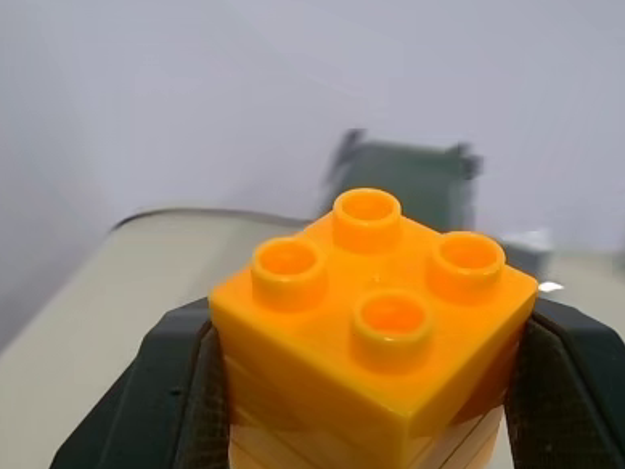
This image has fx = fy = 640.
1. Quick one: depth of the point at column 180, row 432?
0.065 metres
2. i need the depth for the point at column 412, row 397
0.071 metres
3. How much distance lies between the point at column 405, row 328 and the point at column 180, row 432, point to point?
0.029 metres
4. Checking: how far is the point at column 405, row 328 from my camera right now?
0.077 metres
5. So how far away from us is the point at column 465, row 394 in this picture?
0.080 metres
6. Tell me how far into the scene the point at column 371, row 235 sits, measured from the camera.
0.091 metres
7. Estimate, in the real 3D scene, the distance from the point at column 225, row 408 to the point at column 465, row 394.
0.034 metres
